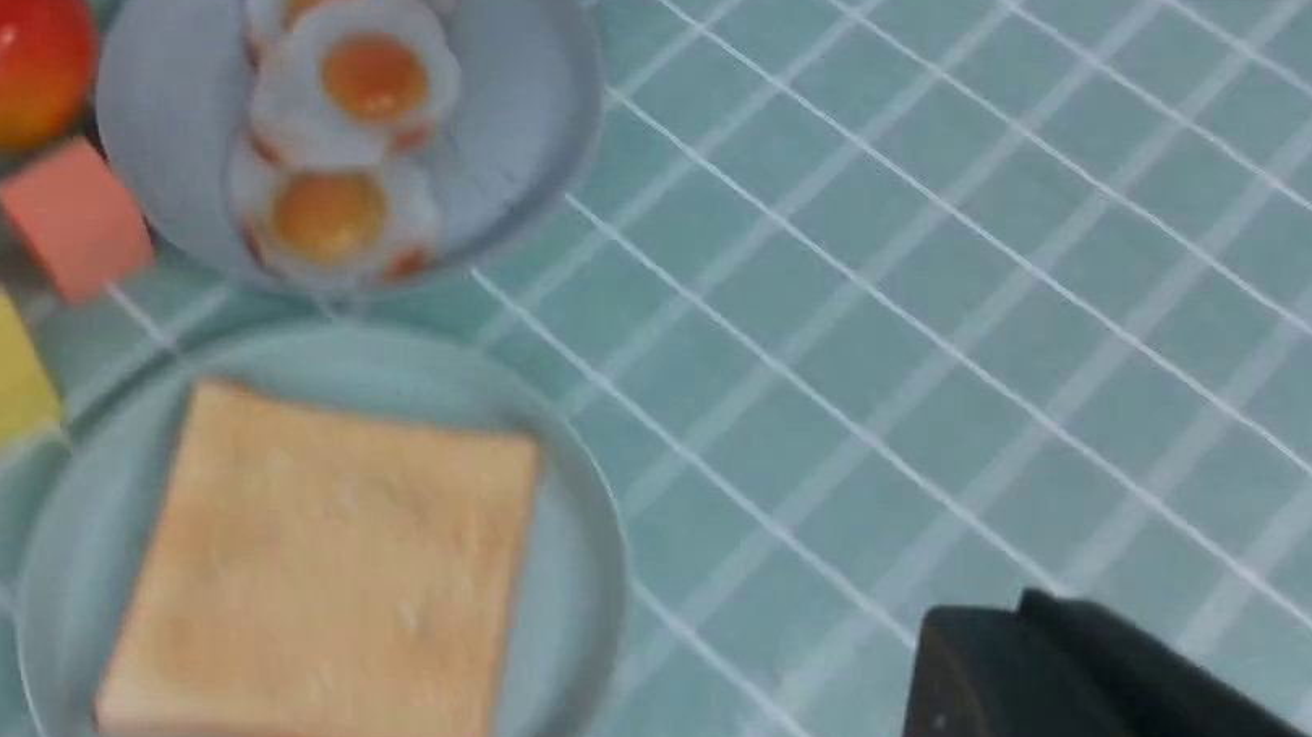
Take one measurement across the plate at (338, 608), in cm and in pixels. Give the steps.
True span ≈ 18.7 cm
Endpoints: (26, 561), (616, 650)
Span in pixels = √((616 − 26)² + (650 − 561)²) = 597 px
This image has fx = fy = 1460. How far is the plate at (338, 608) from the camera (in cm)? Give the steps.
Distance = focal length × true span ÷ span in pixels = 1460 × 18.7 ÷ 597 = 45.7 cm
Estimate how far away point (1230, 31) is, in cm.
59.7
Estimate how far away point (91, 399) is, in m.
0.504
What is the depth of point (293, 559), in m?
0.440
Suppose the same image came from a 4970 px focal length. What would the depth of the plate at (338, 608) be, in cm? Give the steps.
Distance = focal length × true span ÷ span in pixels = 4970 × 18.7 ÷ 597 = 155.7 cm
